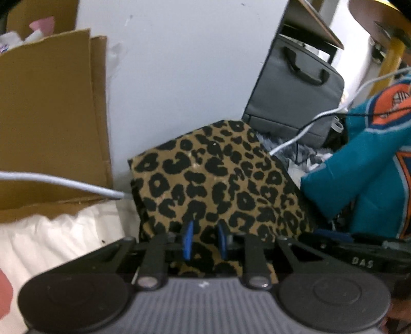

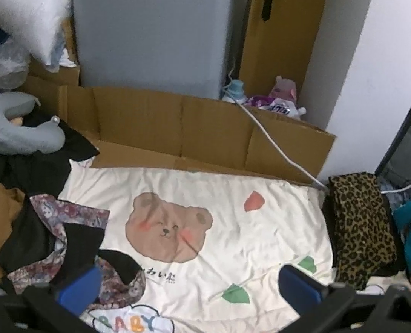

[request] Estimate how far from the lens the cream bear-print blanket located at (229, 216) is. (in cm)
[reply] 73.8 cm
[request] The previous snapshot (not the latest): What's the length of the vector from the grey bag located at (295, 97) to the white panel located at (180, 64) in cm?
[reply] 42.2 cm
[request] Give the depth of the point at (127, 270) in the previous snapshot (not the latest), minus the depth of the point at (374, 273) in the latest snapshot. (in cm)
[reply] -54.0 cm
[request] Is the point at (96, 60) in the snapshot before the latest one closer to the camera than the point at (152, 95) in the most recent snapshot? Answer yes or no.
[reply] Yes
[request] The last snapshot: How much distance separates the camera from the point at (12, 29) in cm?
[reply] 60.3 cm
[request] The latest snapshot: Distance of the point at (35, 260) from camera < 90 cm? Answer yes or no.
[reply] Yes
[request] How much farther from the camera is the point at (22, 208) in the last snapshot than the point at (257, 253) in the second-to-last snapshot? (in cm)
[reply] 47.7 cm
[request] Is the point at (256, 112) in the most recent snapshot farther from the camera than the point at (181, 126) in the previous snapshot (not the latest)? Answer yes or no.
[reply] Yes
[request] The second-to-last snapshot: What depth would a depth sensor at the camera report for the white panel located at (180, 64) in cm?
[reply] 17.9 cm
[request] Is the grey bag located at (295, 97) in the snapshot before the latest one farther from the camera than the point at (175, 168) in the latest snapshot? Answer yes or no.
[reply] No
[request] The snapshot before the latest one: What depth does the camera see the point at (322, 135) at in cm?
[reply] 56.6 cm
